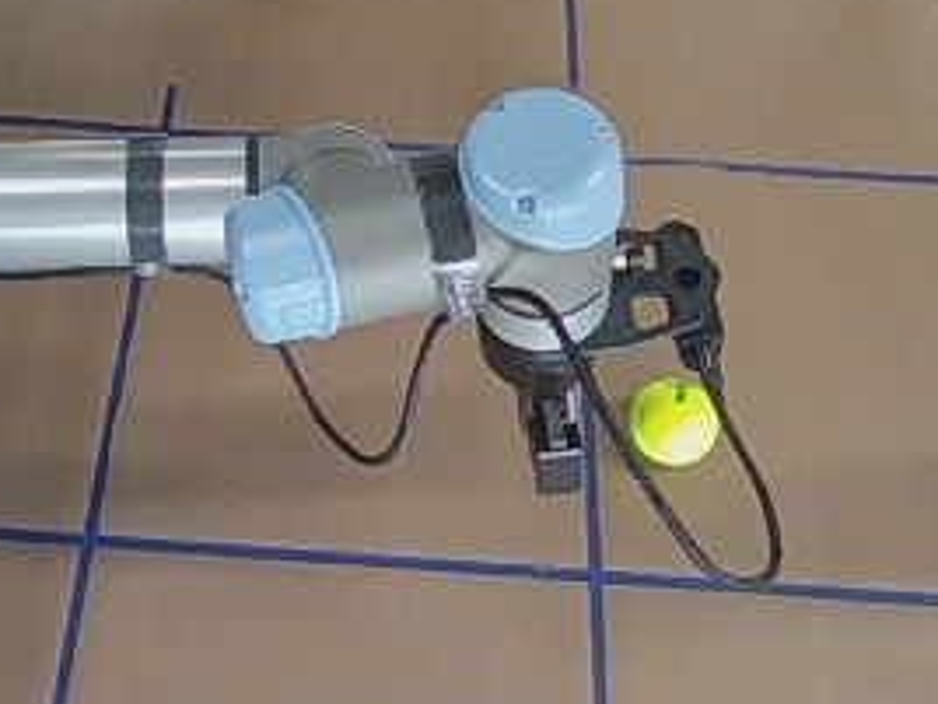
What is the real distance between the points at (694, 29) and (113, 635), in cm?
81.2
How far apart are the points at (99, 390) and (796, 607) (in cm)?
58.2
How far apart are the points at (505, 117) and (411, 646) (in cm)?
53.3
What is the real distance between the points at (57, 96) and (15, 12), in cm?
12.7
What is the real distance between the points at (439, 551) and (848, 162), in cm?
55.6
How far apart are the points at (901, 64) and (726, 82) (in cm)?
18.2
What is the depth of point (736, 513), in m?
1.036
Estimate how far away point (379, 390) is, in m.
1.090
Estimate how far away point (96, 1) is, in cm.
135.0
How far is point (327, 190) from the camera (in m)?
0.623
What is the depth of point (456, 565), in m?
1.005
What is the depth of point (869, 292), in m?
1.153
